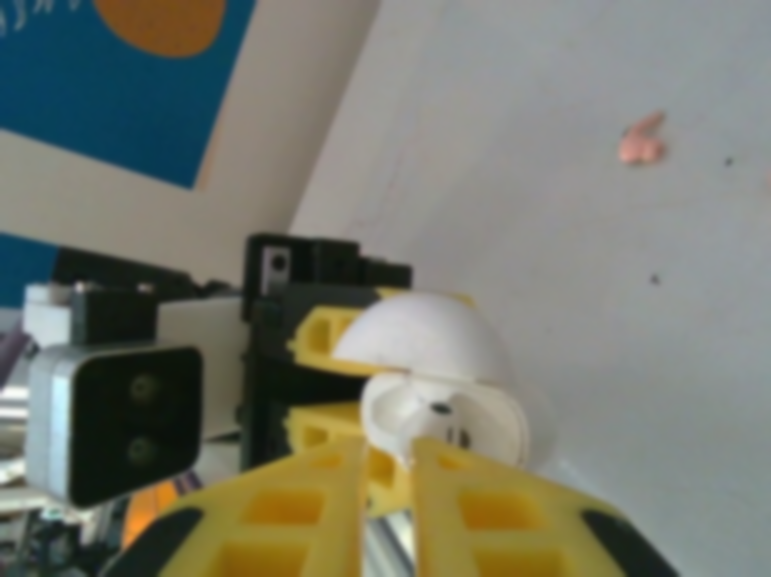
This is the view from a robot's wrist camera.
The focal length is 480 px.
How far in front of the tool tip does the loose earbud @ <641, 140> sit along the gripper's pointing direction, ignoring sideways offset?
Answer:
21.0 centimetres
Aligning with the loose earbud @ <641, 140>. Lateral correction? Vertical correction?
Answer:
14.4 centimetres right; 2.8 centimetres up
